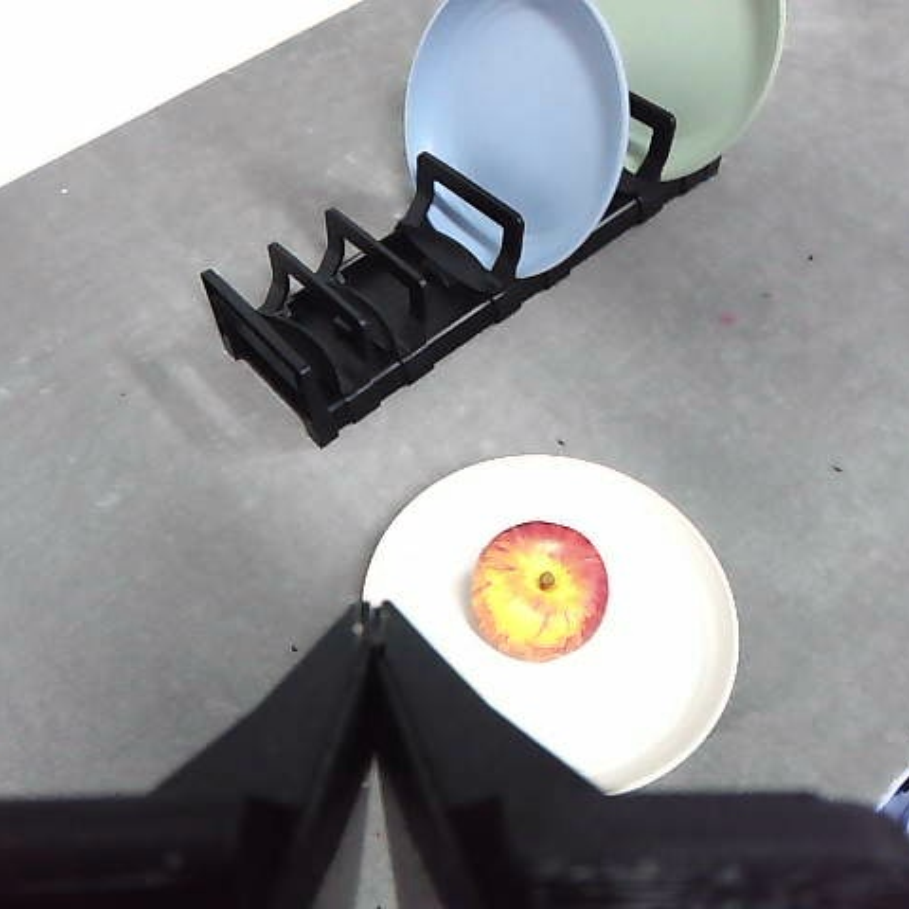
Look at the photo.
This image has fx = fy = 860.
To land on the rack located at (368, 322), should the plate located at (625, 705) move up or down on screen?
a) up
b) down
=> a
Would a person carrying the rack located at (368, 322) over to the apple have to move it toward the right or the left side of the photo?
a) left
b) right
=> b
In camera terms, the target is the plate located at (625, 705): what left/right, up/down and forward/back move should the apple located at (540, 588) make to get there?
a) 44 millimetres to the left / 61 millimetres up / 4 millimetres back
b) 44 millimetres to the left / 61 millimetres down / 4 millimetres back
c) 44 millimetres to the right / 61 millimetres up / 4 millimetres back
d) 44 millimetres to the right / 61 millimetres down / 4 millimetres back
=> d
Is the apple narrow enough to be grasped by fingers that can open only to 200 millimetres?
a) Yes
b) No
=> a
